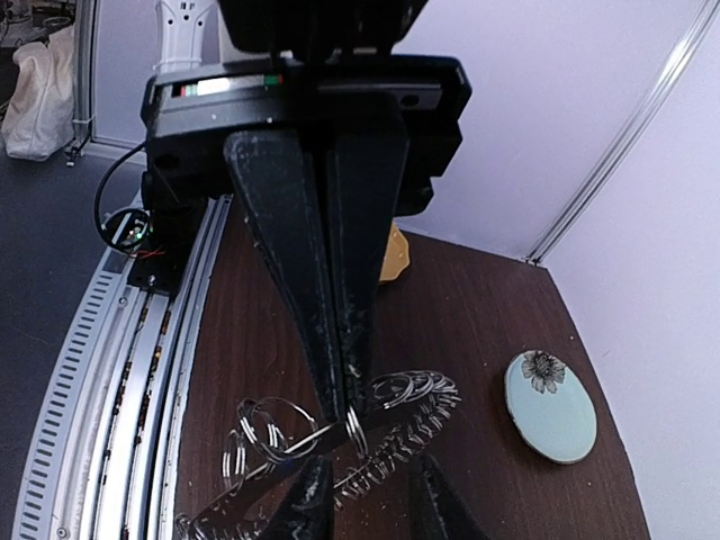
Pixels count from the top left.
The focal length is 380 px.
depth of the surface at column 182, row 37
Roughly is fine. 33 cm
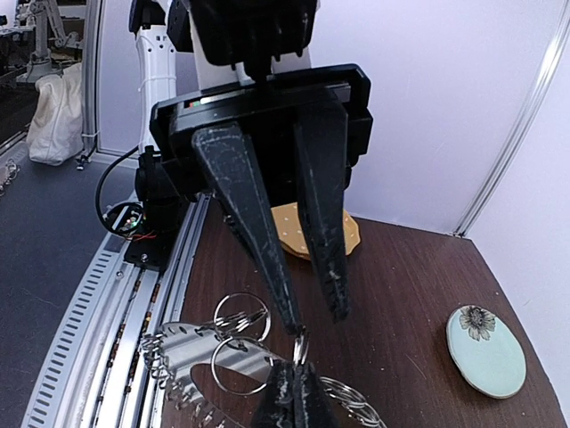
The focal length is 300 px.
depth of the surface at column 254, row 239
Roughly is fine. 10 cm
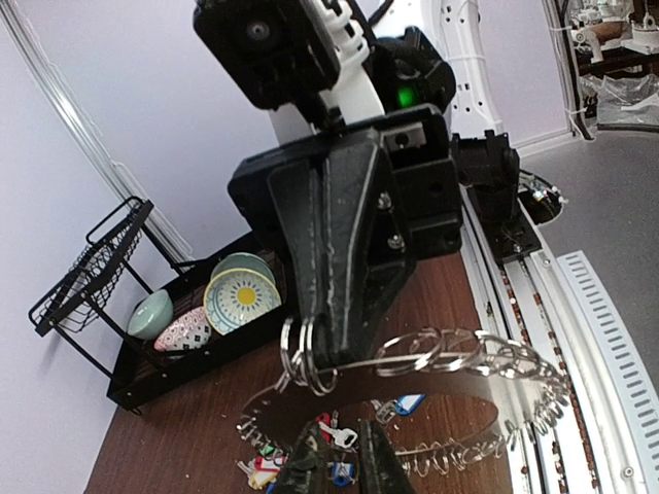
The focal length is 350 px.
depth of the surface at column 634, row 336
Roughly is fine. 27 cm
